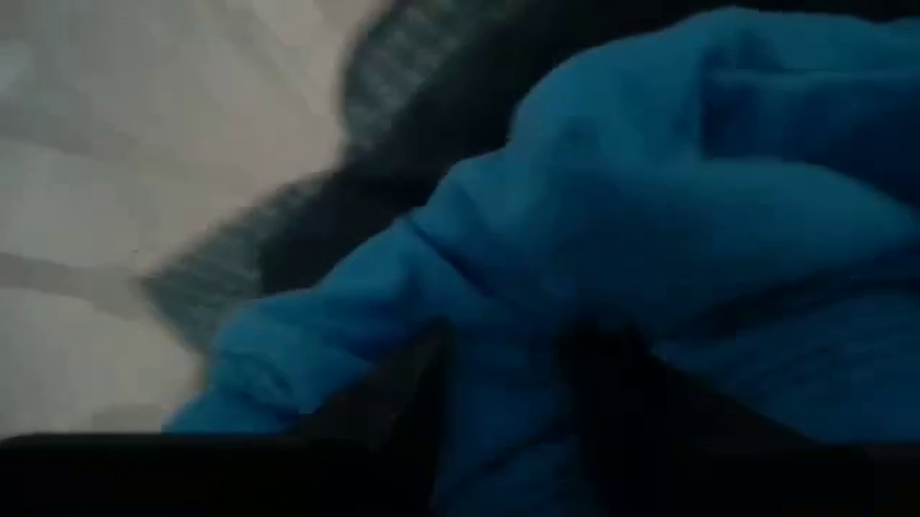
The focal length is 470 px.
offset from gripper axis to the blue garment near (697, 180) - 31 millimeters to the right / 40 millimeters up
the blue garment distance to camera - 81 millimeters
